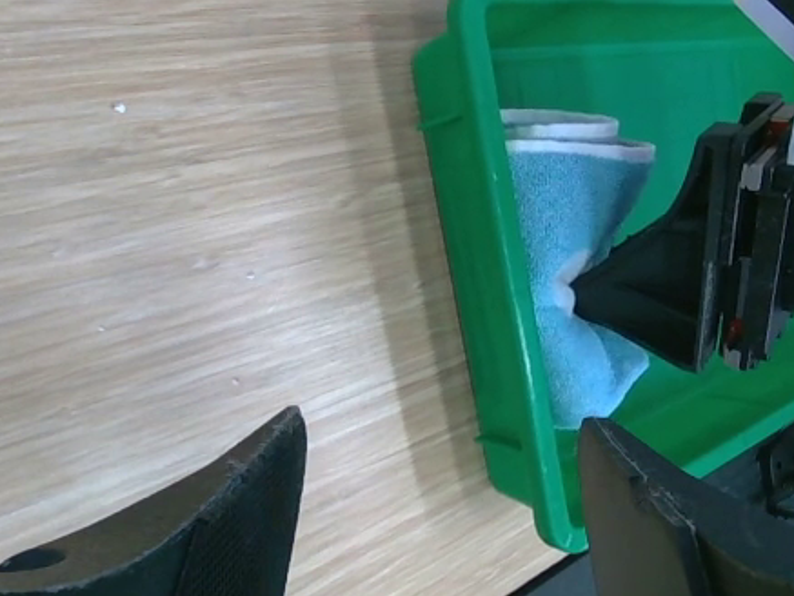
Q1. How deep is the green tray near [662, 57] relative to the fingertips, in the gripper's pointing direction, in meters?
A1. I'd say 0.321 m.

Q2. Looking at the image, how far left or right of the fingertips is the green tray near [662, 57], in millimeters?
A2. Looks like 126 mm to the right.

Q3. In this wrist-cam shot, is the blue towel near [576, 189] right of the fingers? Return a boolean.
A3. True

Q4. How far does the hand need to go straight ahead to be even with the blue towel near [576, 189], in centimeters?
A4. 17.2 cm forward.

